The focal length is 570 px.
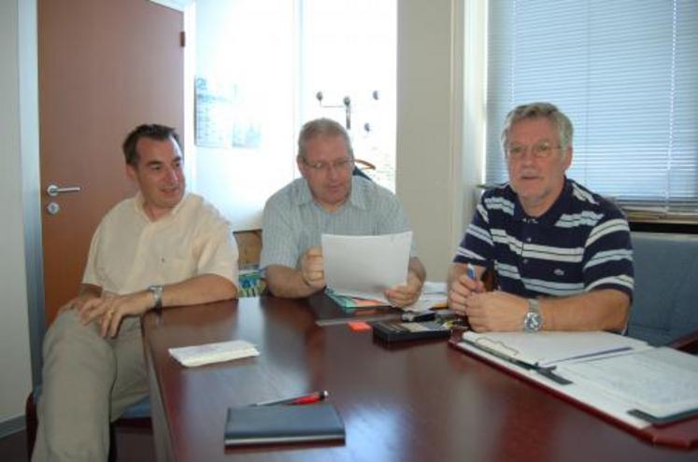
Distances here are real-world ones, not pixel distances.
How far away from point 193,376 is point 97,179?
2.54 m

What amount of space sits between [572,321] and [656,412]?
0.48 m

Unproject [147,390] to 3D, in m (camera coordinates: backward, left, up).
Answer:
(-1.65, 0.58, -0.46)

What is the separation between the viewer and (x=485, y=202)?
6.11ft

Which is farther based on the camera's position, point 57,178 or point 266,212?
point 57,178

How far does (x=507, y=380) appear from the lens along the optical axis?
3.20 feet

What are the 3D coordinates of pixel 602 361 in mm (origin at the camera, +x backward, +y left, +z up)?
(-989, -438, -227)

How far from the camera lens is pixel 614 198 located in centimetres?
296

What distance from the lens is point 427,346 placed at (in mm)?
1192

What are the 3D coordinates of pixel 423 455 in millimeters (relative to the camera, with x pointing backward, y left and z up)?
(-706, -92, -278)

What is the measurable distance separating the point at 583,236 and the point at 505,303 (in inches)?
19.4

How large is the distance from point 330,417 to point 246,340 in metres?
0.49

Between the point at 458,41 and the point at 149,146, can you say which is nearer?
the point at 149,146

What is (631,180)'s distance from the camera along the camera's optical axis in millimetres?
2930

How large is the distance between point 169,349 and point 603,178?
8.43 ft

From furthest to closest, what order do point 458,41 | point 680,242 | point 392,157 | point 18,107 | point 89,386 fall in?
1. point 392,157
2. point 458,41
3. point 18,107
4. point 680,242
5. point 89,386

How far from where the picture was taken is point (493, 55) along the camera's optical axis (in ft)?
11.0

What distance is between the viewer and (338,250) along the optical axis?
1.48 meters

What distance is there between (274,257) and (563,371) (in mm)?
1151

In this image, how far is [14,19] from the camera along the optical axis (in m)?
2.68

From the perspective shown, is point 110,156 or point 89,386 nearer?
point 89,386

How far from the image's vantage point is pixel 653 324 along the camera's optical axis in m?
1.91

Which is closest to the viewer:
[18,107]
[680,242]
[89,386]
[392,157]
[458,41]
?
[89,386]
